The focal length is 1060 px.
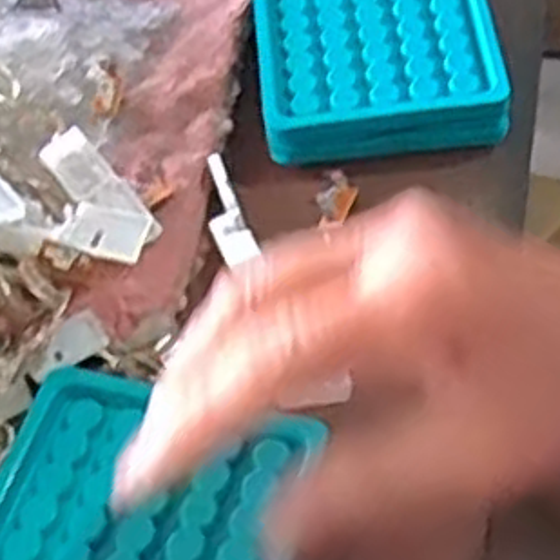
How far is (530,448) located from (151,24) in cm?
30.2

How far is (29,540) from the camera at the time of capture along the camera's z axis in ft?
1.084

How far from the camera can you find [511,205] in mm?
419

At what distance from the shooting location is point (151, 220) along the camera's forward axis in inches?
15.29

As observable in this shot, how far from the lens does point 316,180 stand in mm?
419

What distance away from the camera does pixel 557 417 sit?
0.246 metres

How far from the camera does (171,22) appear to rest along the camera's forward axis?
1.574 ft

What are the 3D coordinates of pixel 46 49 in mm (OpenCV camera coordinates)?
(-100, -99, 463)

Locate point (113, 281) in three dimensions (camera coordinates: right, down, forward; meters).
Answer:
(-0.058, 0.000, 0.382)

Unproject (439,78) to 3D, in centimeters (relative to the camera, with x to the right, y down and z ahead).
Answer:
(6.3, -8.0, 41.4)

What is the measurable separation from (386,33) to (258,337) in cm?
23.1

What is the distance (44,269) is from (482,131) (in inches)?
6.91

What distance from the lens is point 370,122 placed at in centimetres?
40.7

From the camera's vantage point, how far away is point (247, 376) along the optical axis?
232 millimetres

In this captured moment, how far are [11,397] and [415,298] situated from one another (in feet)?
0.596

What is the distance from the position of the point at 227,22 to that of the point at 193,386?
0.876 feet

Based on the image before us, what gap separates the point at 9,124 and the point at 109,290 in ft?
0.322

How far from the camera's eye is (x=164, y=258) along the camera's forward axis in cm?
39.2
